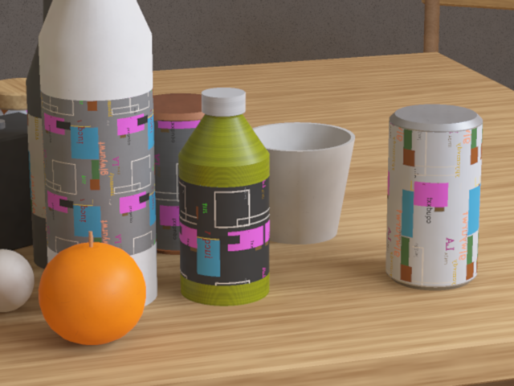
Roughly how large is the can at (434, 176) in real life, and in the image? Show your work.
Real size: about 13.2 cm
Opposite edges: (431, 290), (436, 105)
Size in the image = sqrt((436 - 431)^2 + (290 - 105)^2) = 185 px
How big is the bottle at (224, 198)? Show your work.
Real size: about 15.1 cm
Opposite edges: (224, 88), (224, 305)
Size in the image = 305 - 88 = 217 px
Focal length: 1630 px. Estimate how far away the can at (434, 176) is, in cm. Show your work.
Distance = focal length * real size / size in the image = 1630 * 13.2 / 185 = 116.3 cm
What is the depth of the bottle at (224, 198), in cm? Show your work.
Distance = focal length * real size / size in the image = 1630 * 15.1 / 217 = 113.4 cm
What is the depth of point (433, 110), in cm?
116.0
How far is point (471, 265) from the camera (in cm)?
116.3
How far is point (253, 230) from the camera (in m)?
1.121
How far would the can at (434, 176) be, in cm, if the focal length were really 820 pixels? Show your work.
Distance = focal length * real size / size in the image = 820 * 13.2 / 185 = 58.5 cm
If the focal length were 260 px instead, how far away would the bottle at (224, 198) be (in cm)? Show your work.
Distance = focal length * real size / size in the image = 260 * 15.1 / 217 = 18.1 cm
